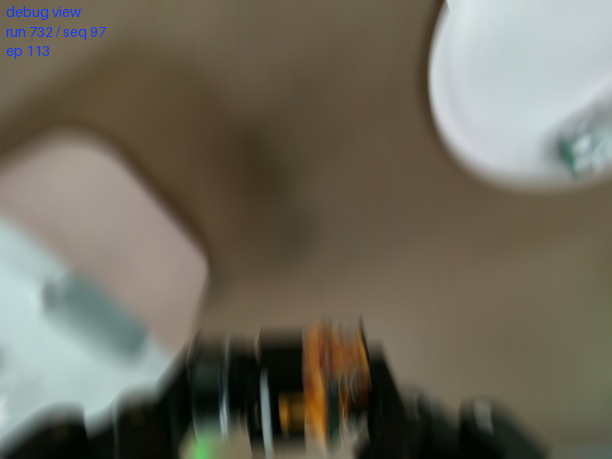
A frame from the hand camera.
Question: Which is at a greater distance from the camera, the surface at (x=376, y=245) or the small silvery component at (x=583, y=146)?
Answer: The surface at (x=376, y=245)

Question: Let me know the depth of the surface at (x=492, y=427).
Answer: 3.8 inches

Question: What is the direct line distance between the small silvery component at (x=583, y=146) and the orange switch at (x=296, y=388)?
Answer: 10.2 inches

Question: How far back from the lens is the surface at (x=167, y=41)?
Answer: 10.4 inches

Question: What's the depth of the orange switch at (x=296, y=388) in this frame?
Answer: 4.8 inches

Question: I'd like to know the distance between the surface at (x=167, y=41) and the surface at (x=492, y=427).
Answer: 11.5 inches

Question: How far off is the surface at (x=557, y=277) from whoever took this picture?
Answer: 14.3 inches

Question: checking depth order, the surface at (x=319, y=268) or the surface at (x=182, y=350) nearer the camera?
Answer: The surface at (x=182, y=350)

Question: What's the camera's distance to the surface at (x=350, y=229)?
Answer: 13.9 inches

